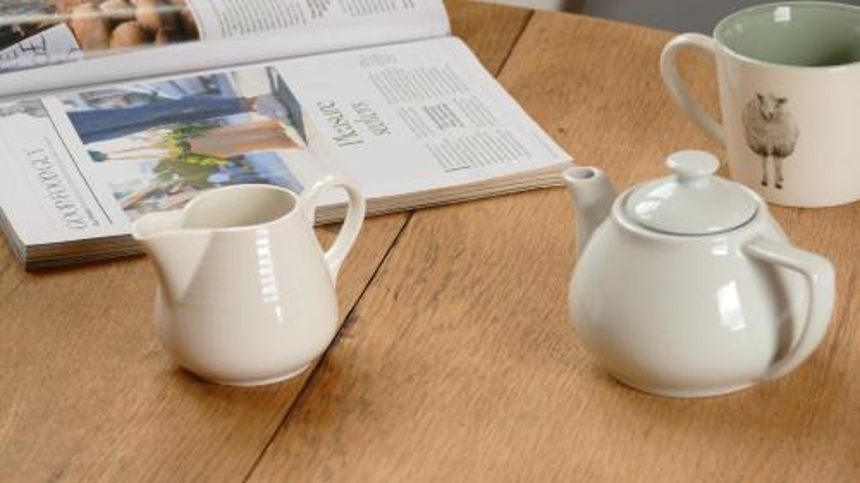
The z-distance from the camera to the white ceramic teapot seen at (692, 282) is 1.3 metres.
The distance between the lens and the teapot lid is 1.3 metres.
